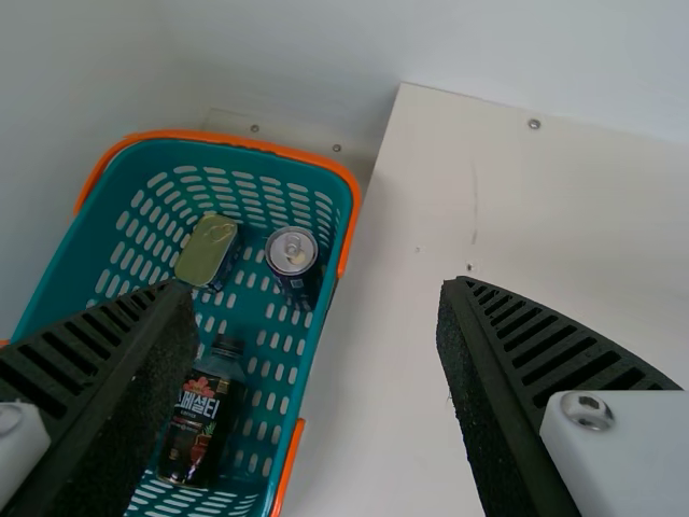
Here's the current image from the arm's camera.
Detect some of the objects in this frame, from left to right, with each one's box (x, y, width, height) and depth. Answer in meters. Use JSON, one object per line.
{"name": "teal plastic basket", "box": [12, 131, 348, 386], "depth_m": 0.470}
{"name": "dark plastic bottle", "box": [157, 335, 90, 152], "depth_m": 0.455}
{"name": "rectangular tin can", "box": [174, 214, 66, 77], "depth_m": 0.543}
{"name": "soda can", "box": [265, 226, 57, 85], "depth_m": 0.432}

